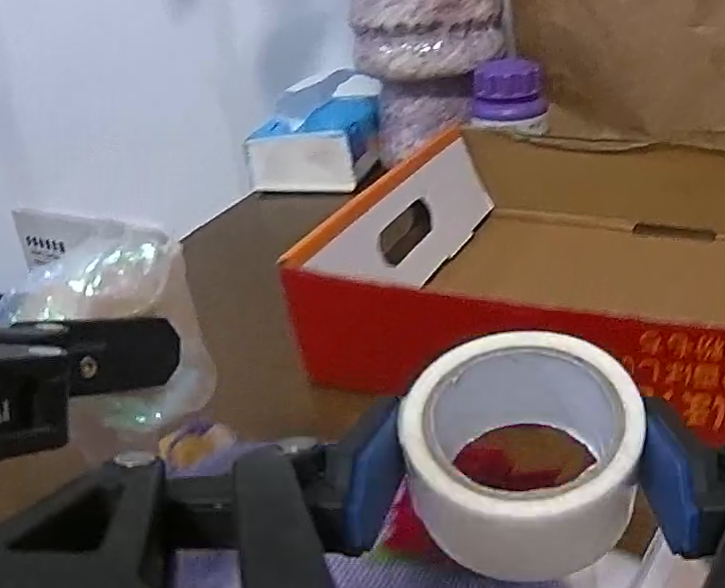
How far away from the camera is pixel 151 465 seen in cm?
9.6

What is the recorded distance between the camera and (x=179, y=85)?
891 millimetres

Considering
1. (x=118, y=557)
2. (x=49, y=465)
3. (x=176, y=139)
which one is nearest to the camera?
(x=118, y=557)

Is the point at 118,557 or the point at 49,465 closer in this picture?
the point at 118,557

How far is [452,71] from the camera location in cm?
56.8

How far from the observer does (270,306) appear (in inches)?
18.88

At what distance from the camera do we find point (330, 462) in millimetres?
108

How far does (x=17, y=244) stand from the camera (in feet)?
4.266

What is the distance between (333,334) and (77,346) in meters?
0.224

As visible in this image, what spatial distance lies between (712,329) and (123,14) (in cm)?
85.7

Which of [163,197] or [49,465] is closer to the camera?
[49,465]

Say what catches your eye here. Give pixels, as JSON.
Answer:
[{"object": "white tape roll", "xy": [521, 502]}]

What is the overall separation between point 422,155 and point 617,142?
131mm

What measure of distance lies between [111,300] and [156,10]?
778 mm

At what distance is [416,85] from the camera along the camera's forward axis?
0.594 m

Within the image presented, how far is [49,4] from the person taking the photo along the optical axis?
0.958 meters

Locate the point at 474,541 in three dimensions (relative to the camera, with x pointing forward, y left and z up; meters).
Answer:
(0.118, -0.017, -0.041)

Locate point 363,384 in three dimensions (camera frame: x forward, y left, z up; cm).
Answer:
(37.6, 0.0, -4.6)
